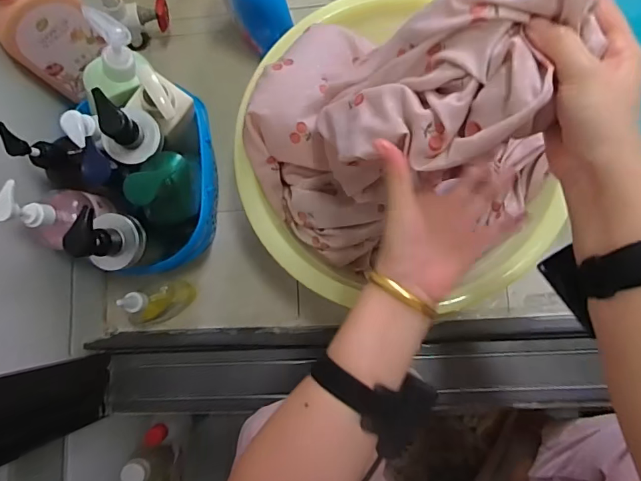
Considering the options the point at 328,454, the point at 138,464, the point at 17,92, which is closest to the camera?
the point at 328,454

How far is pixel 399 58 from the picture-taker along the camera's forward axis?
0.38m

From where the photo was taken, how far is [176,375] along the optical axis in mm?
668

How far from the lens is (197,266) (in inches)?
27.39

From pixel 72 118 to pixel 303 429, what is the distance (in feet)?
1.29

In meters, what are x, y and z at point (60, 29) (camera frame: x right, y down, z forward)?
(-0.299, -0.242, 0.523)

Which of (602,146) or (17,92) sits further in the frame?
(17,92)

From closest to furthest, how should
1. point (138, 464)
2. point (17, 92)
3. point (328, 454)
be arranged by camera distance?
1. point (328, 454)
2. point (17, 92)
3. point (138, 464)

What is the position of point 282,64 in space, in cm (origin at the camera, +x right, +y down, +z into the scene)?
(-4.2, -19.5, 50.5)

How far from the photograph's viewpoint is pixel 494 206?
1.822ft

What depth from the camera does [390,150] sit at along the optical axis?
352mm

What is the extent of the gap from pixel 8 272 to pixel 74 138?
0.19m

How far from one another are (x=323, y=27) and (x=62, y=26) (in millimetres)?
301

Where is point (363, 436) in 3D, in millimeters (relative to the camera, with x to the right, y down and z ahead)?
(33, 150, 350)

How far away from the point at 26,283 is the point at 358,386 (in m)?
0.45

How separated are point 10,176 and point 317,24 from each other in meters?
0.40

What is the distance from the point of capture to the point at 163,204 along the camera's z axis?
51.0 cm

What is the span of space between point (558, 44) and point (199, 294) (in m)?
0.57

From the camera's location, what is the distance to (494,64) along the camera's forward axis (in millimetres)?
323

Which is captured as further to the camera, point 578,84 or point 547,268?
point 547,268

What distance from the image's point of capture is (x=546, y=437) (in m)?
0.67

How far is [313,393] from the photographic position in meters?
0.35

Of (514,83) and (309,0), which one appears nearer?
(514,83)
